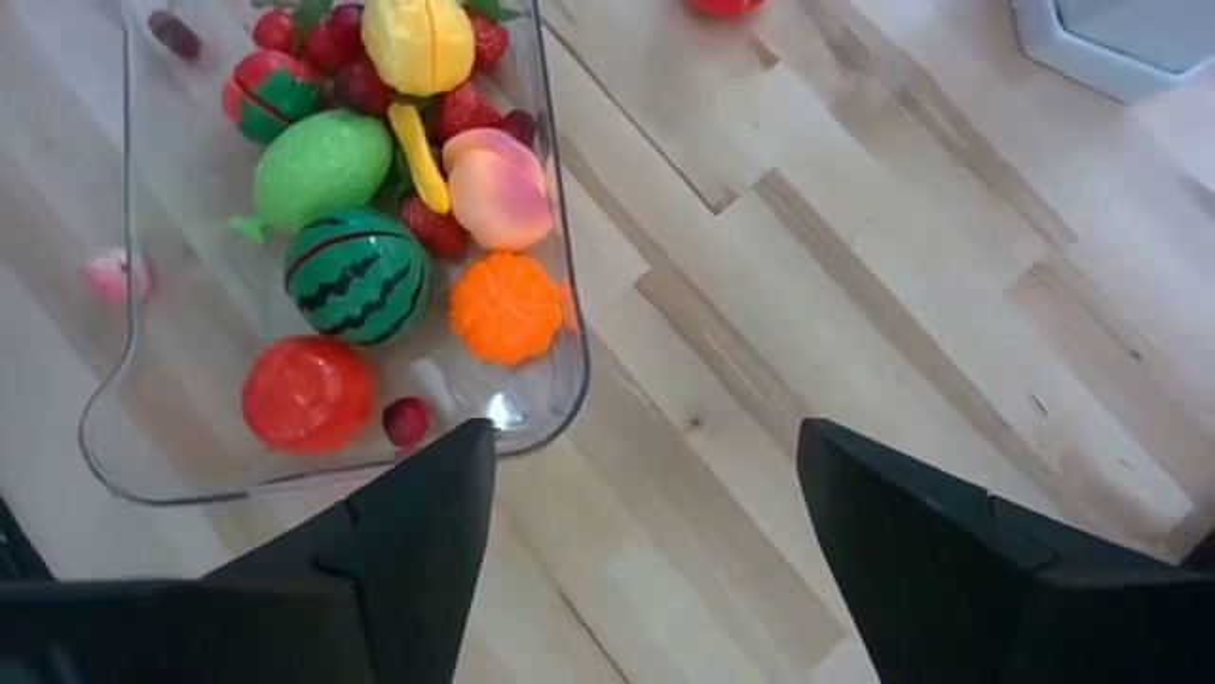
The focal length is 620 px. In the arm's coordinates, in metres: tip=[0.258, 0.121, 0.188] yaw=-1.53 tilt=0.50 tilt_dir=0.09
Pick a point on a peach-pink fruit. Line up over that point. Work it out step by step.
Peach-pink fruit: pixel (500, 202)
Where the gripper would land: (638, 431)
Gap right in the image ≈ -0.063 m
Gap up in the image ≈ 0.104 m
Image right, in the arm's axes = (cos(yaw), sin(yaw)) = (cos(-1.53), sin(-1.53)) = (0.041, -0.999)
Image up, in the arm's axes = (-sin(yaw), cos(yaw)) = (0.999, 0.041)
Move = gap right × image right + gap up × image up = -0.063 × (0.041, -0.999) + 0.104 × (0.999, 0.041) = (0.101, 0.067) m
Goal = tip + move = (0.258, 0.121) + (0.101, 0.067) = (0.359, 0.188) m
Distance to move = √(0.101² + 0.067²) = 0.121 m
Lined up before moving (within 0.02 m)? 0.121 ≥ 0.02, so no
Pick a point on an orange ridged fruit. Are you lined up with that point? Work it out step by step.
Orange ridged fruit: pixel (504, 293)
Where the gripper would land: (638, 431)
Gap right in the image ≈ -0.061 m
Gap up in the image ≈ 0.063 m
Image right, in the arm's axes = (cos(yaw), sin(yaw)) = (cos(-1.53), sin(-1.53)) = (0.041, -0.999)
Image up, in the arm's axes = (-sin(yaw), cos(yaw)) = (0.999, 0.041)
Move = gap right × image right + gap up × image up = -0.061 × (0.041, -0.999) + 0.063 × (0.999, 0.041) = (0.060, 0.064) m
Goal = tip + move = (0.258, 0.121) + (0.060, 0.064) = (0.318, 0.185) m
Distance to move = √(0.060² + 0.064²) = 0.088 m
Lined up (within 0.02 m)? 0.088 ≥ 0.02, so no
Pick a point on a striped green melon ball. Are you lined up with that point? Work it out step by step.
Striped green melon ball: pixel (361, 272)
Where the gripper would land: (638, 431)
Gap right in the image ≈ -0.114 m
Gap up in the image ≈ 0.066 m
Image right, in the arm's axes = (cos(yaw), sin(yaw)) = (cos(-1.53), sin(-1.53)) = (0.041, -0.999)
Image up, in the arm's axes = (-sin(yaw), cos(yaw)) = (0.999, 0.041)
Move = gap right × image right + gap up × image up = -0.114 × (0.041, -0.999) + 0.066 × (0.999, 0.041) = (0.061, 0.117) m
Goal = tip + move = (0.258, 0.121) + (0.061, 0.117) = (0.319, 0.238) m
Distance to move = √(0.061² + 0.117²) = 0.132 m
Lined up (within 0.02 m)? 0.132 ≥ 0.02, so no
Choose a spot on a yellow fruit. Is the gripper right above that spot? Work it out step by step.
Yellow fruit: pixel (420, 40)
Where the gripper would land: (638, 431)
Gap right in the image ≈ -0.094 m
Gap up in the image ≈ 0.167 m
Image right, in the arm's axes = (cos(yaw), sin(yaw)) = (cos(-1.53), sin(-1.53)) = (0.041, -0.999)
Image up, in the arm's axes = (-sin(yaw), cos(yaw)) = (0.999, 0.041)
Move = gap right × image right + gap up × image up = -0.094 × (0.041, -0.999) + 0.167 × (0.999, 0.041) = (0.163, 0.101) m
Goal = tip + move = (0.258, 0.121) + (0.163, 0.101) = (0.421, 0.222) m
Distance to move = √(0.163² + 0.101²) = 0.192 m
Lined up (within 0.02 m)? 0.192 ≥ 0.02, so no
